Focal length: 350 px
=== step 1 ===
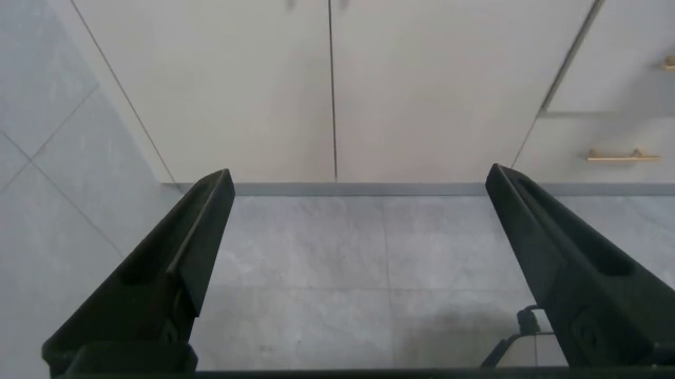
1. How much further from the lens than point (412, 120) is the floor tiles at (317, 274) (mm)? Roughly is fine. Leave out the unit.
138
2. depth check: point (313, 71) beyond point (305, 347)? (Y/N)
N
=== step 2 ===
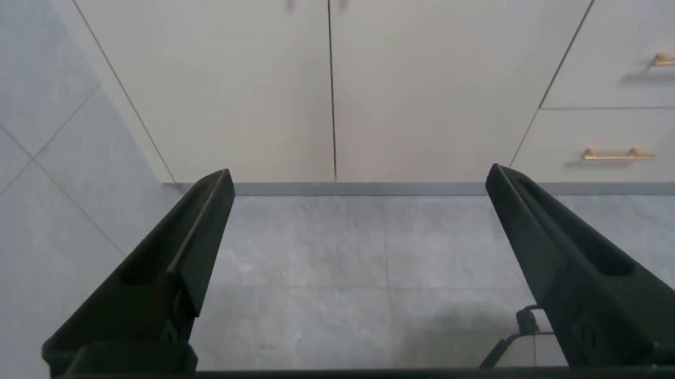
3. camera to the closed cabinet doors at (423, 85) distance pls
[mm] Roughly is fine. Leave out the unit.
685
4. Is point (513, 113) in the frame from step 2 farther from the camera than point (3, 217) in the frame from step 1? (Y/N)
Y
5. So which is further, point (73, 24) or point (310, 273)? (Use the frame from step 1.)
point (310, 273)
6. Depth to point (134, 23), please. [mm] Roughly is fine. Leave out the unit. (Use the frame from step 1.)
598
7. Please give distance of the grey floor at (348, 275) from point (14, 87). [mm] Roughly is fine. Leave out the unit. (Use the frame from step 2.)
735
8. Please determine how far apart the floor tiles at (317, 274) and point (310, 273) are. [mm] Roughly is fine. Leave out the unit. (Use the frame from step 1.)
16
